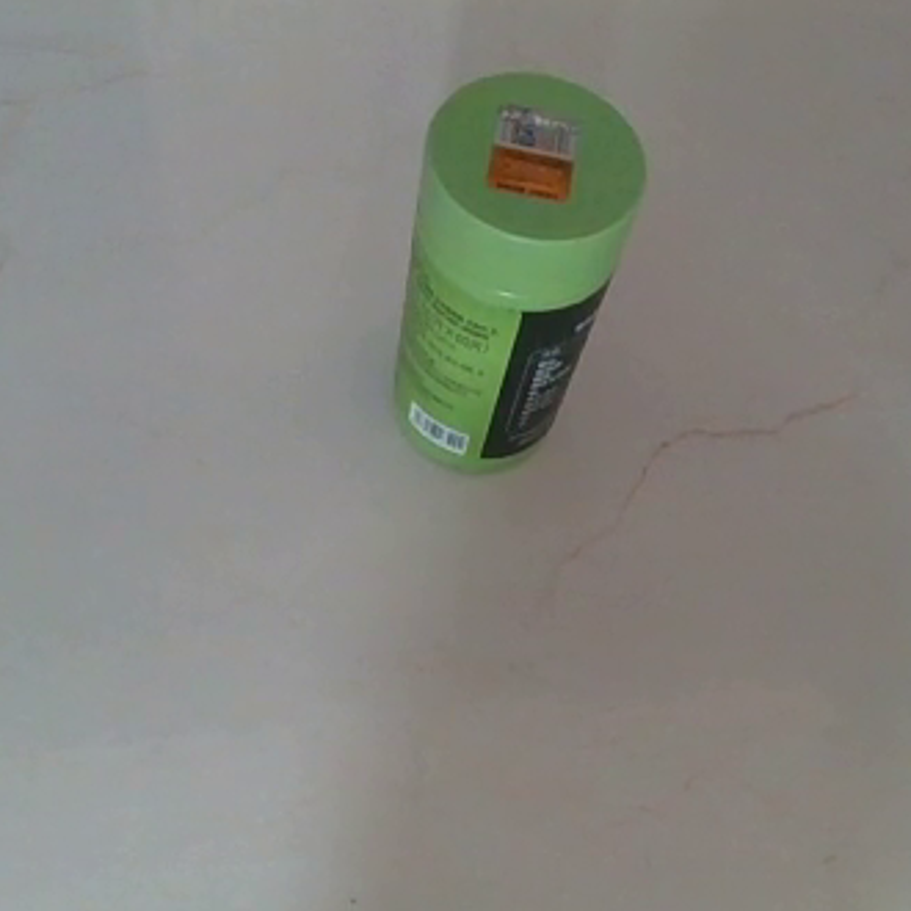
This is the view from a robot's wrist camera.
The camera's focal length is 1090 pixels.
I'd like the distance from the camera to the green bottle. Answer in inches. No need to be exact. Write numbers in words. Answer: nine inches
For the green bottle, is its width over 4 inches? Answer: no
